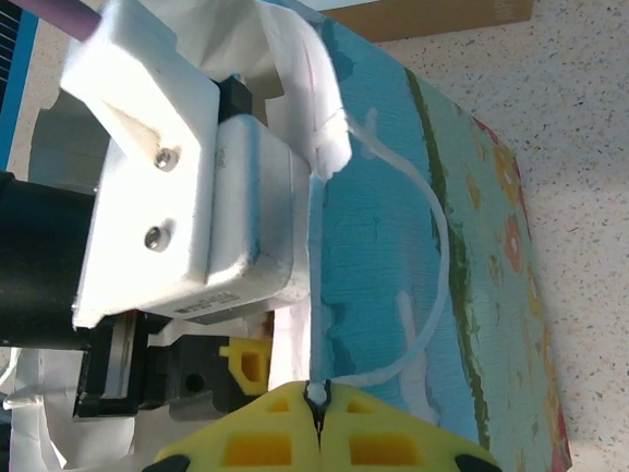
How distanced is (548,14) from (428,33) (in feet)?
0.304

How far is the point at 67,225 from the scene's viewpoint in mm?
136

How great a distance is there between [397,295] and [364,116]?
55 mm

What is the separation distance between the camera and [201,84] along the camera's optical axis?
0.095m

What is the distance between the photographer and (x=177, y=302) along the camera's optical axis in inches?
3.75

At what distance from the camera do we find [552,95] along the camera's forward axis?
1.061 feet

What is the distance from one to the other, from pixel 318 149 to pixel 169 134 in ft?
0.122

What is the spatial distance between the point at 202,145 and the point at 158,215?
0.059 ft

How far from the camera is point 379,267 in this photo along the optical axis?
0.121 m

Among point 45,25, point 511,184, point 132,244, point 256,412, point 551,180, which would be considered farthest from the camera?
point 45,25

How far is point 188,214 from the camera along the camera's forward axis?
0.087 metres

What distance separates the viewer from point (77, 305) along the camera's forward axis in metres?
0.118

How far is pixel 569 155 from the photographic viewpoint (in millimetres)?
310

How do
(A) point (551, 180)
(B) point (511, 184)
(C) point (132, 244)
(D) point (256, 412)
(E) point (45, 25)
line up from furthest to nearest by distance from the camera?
(E) point (45, 25)
(A) point (551, 180)
(B) point (511, 184)
(C) point (132, 244)
(D) point (256, 412)

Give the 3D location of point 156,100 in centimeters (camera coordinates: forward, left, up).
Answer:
(8.9, 3.3, 2.8)

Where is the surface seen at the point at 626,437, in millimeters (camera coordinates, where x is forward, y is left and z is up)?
(263, -197, -128)

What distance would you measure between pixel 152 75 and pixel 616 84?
339 mm

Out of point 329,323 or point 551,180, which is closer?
point 329,323

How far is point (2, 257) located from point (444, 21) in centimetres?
35.9

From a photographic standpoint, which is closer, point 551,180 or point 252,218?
point 252,218

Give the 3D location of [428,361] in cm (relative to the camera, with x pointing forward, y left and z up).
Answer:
(13.3, -3.6, -4.0)

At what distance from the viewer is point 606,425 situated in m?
0.269
